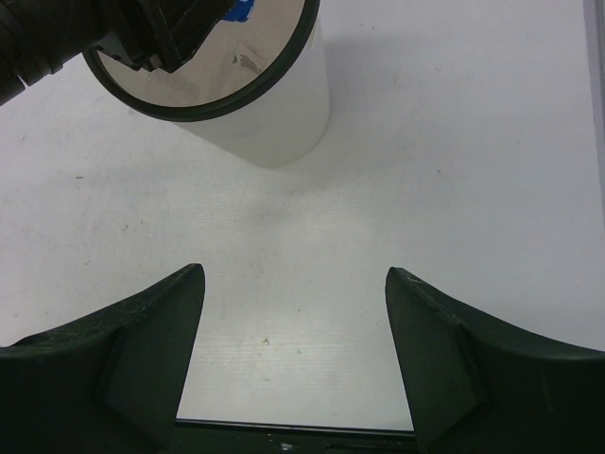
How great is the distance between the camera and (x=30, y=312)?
0.559 metres

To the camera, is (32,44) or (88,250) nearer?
(32,44)

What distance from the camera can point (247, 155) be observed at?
431 millimetres

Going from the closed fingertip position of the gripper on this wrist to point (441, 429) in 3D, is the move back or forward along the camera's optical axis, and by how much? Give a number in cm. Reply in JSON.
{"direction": "back", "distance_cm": 5.9}

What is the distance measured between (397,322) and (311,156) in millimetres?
393

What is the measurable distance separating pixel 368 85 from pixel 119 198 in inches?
15.38

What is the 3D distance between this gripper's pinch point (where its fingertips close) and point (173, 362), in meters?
0.056

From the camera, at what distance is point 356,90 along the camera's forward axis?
499mm

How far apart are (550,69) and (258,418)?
22.80 inches

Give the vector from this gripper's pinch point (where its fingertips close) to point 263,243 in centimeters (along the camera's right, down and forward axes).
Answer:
(-4.7, 0.5, 35.5)

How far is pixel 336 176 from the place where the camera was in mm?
494

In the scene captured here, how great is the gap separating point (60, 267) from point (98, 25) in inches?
18.08

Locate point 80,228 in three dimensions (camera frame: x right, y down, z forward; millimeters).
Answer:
(-331, 4, 556)

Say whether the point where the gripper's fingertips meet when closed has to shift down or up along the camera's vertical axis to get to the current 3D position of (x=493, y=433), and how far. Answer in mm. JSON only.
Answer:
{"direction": "down", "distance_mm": 21}

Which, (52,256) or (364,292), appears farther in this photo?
(52,256)

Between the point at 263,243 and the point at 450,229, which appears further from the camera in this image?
the point at 263,243

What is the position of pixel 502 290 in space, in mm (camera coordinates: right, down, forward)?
(244, 79, 447)

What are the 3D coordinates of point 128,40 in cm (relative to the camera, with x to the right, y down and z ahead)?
(-10.2, -11.0, 21.8)

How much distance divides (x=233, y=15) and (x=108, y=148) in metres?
0.368

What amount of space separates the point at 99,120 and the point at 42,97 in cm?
11.5

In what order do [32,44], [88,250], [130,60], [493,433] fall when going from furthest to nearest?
1. [88,250]
2. [130,60]
3. [32,44]
4. [493,433]

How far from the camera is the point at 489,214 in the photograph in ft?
1.498

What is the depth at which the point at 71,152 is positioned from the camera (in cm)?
56.9

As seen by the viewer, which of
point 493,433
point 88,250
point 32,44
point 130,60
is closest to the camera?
point 493,433

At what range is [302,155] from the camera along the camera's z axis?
19.80 inches

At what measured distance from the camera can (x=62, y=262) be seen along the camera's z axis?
1.825ft

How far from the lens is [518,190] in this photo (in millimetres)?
453
